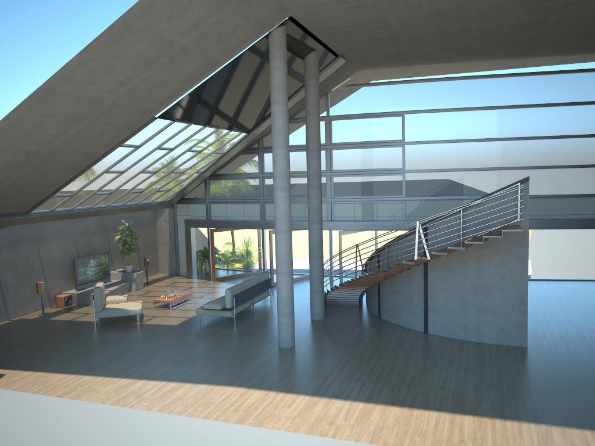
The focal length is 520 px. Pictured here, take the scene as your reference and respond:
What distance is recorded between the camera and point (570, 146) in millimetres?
15531

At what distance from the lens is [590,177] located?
15.5 metres

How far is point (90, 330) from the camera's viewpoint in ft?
43.4

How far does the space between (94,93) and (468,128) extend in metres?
11.1

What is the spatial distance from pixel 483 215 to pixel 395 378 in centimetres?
405

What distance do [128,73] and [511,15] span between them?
815 centimetres

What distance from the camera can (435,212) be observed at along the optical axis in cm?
1642

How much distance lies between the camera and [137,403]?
875 centimetres

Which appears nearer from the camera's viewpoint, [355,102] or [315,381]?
[315,381]

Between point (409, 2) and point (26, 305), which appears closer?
point (409, 2)

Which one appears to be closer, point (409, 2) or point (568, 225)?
point (409, 2)

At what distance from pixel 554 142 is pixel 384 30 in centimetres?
706

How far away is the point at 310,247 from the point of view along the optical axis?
1350 centimetres

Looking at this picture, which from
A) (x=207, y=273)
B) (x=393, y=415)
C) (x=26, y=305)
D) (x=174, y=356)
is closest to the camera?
(x=393, y=415)

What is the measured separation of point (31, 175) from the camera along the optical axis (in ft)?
38.1

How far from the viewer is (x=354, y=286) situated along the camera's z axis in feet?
43.6

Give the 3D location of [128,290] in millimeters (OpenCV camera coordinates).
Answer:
(-5816, 2304, 17693)

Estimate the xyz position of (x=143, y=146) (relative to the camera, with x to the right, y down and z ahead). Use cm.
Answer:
(-395, -197, 1320)

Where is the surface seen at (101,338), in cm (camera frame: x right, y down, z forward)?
(-474, 280, 1245)

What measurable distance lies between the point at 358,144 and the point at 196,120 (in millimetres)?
5735

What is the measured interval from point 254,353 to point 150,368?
2.16 meters

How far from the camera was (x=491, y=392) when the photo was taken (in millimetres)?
8796

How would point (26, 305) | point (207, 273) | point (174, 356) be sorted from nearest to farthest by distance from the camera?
point (174, 356)
point (26, 305)
point (207, 273)
